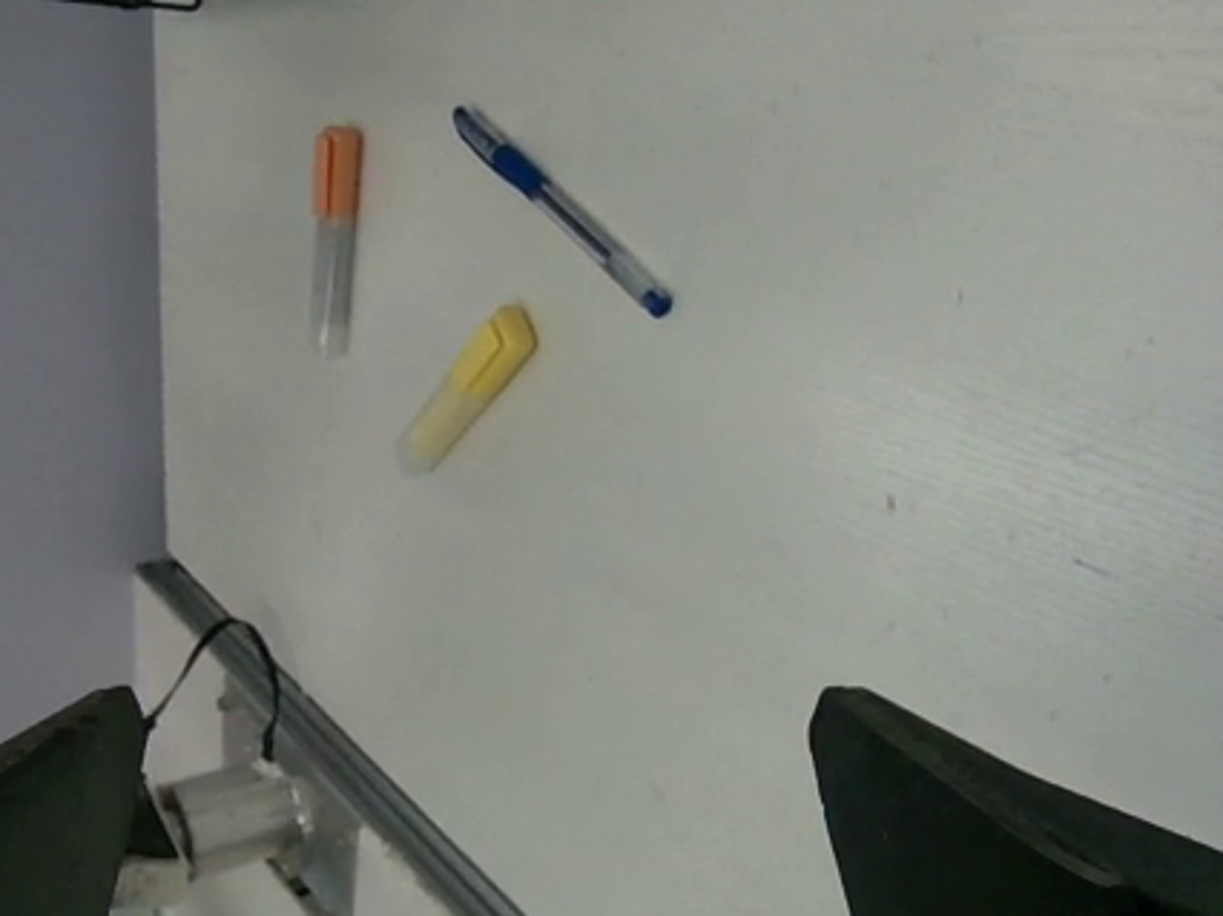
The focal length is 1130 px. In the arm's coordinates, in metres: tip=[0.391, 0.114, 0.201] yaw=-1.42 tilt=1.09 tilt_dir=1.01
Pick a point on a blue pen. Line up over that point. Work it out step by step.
Blue pen: at (503, 156)
Spot straight below the gripper: (1215, 517)
Offset right in the image ≈ -0.277 m
Offset up in the image ≈ 0.105 m
Image right, in the arm's axes = (cos(yaw), sin(yaw)) = (cos(-1.42), sin(-1.42)) = (0.150, -0.989)
Image up, in the arm's axes = (-sin(yaw), cos(yaw)) = (0.989, 0.150)
Move = offset right * image right + offset up * image up = -0.277 * (0.150, -0.989) + 0.105 * (0.989, 0.150) = (0.062, 0.290) m
Goal = tip + move = (0.391, 0.114) + (0.062, 0.290) = (0.453, 0.404) m
Distance to move = sqrt(0.062^2 + 0.290^2) = 0.297 m
Lined up already (within 0.02 m)? 0.297 >= 0.02, so no
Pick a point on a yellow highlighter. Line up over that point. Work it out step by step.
Yellow highlighter: at (489, 360)
Spot straight below the gripper: (1215, 517)
Offset right in the image ≈ -0.279 m
Offset up in the image ≈ 0.022 m
Image right, in the arm's axes = (cos(yaw), sin(yaw)) = (cos(-1.42), sin(-1.42)) = (0.150, -0.989)
Image up, in the arm's axes = (-sin(yaw), cos(yaw)) = (0.989, 0.150)
Move = offset right * image right + offset up * image up = -0.279 * (0.150, -0.989) + 0.022 * (0.989, 0.150) = (-0.020, 0.279) m
Goal = tip + move = (0.391, 0.114) + (-0.020, 0.279) = (0.371, 0.393) m
Distance to move = sqrt((-0.020)^2 + 0.279^2) = 0.280 m
Lined up already (within 0.02 m)? 0.280 >= 0.02, so no
